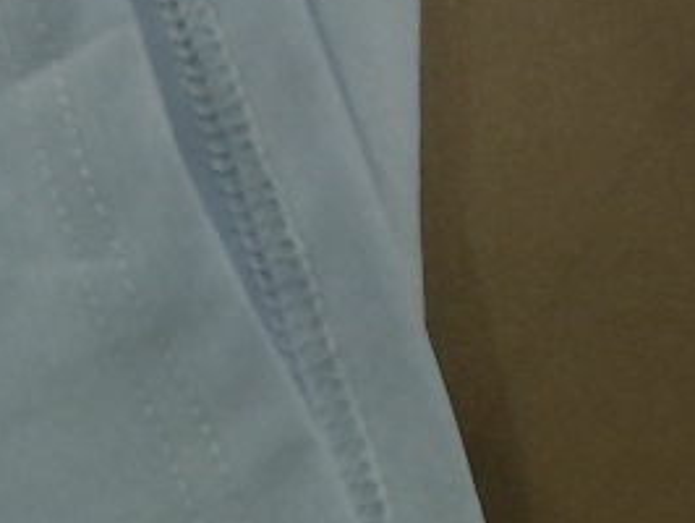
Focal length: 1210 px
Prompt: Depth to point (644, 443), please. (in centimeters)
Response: 16.0 cm

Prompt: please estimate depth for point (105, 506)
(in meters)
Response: 0.155 m

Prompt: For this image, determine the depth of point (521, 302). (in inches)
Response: 6.4 in

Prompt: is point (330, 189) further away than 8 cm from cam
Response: yes

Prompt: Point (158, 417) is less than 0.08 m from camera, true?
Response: no

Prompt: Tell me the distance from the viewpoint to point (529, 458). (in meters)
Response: 0.159 m

